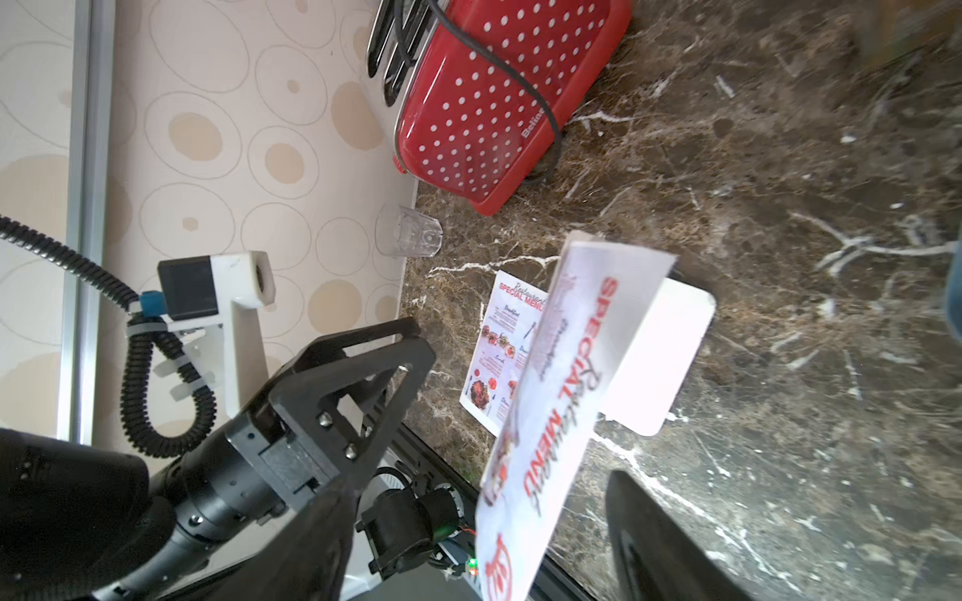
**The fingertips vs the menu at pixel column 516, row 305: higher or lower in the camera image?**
lower

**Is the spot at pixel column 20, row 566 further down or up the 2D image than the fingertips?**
down

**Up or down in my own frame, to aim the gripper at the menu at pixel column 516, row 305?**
down

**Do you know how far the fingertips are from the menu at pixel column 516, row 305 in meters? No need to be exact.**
0.38

